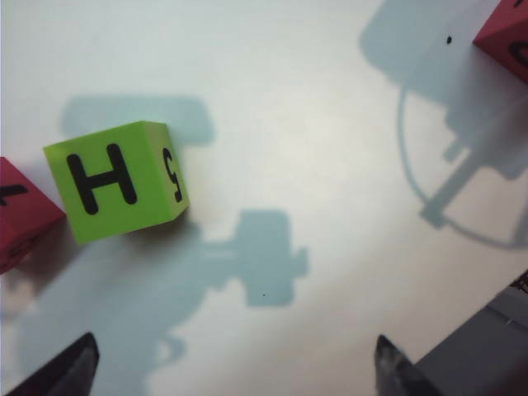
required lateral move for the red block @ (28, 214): Left.
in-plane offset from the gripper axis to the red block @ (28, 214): Left: 12.4 cm / down: 2.8 cm.
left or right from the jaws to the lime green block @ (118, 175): Left.
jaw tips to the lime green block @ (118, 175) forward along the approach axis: 10.2 cm.
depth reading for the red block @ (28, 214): 20.6 cm.
